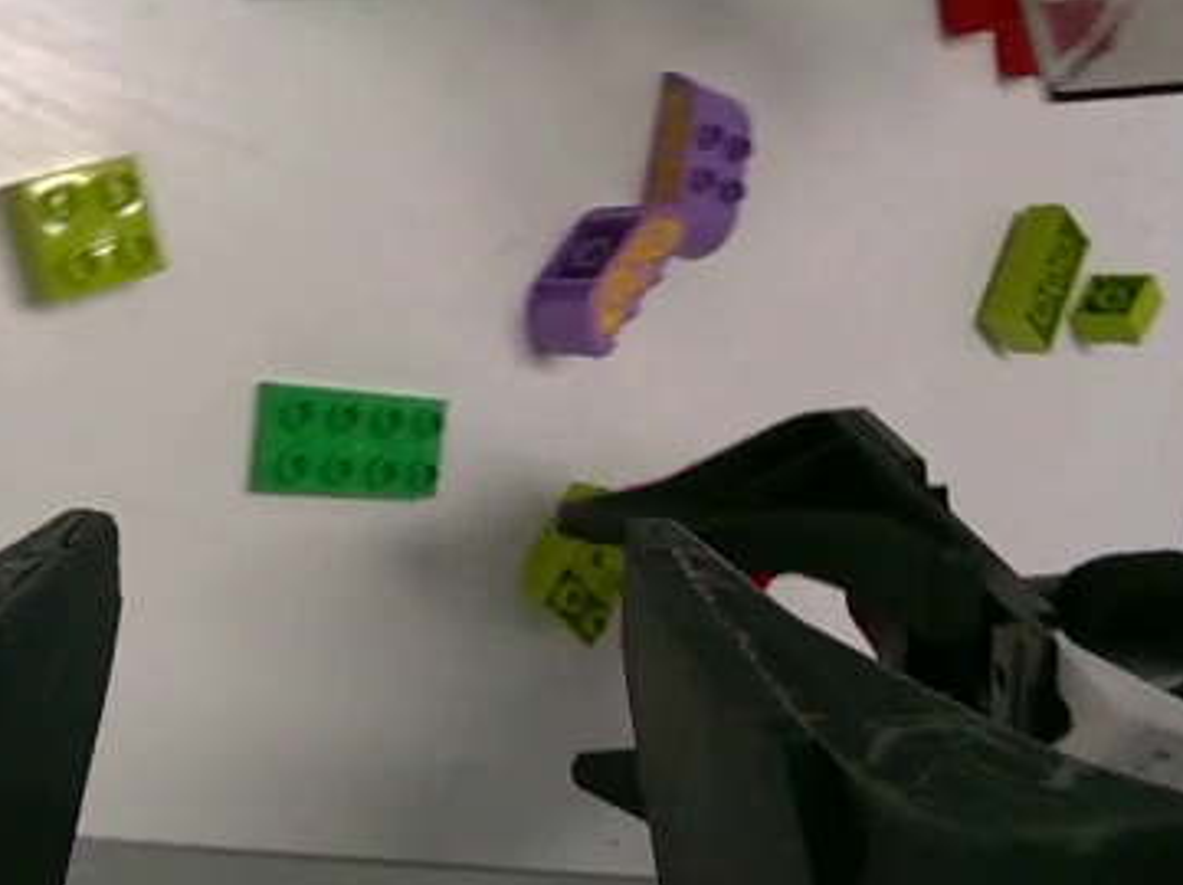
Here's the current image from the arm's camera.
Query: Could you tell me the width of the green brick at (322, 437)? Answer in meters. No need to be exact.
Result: 0.03 m
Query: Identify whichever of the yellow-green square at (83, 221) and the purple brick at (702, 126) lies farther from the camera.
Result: the purple brick
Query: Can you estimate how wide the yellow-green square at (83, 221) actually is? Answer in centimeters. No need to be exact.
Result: 3 cm
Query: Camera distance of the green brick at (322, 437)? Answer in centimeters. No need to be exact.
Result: 39 cm
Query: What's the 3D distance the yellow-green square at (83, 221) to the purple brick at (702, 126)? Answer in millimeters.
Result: 232 mm
